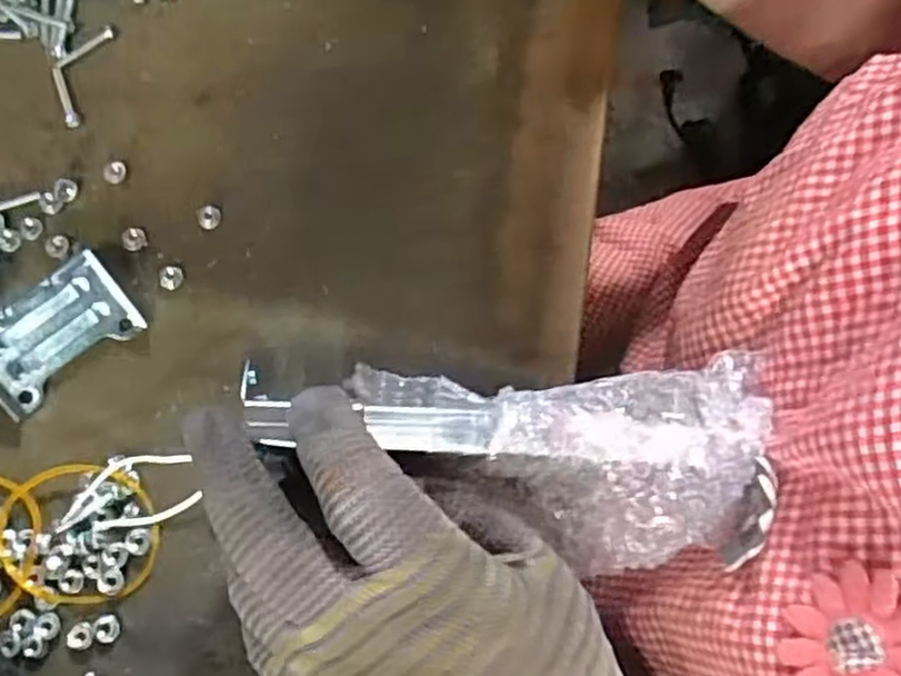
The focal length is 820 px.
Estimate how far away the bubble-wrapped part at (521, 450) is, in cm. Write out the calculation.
Edge pixels: (247, 430), (772, 430)
Physical size ~ 16.6 cm
Size in the image = 772 - 247 = 525 px
Depth = focal length * physical size / size in the image = 820 * 16.6 / 525 = 25.9 cm
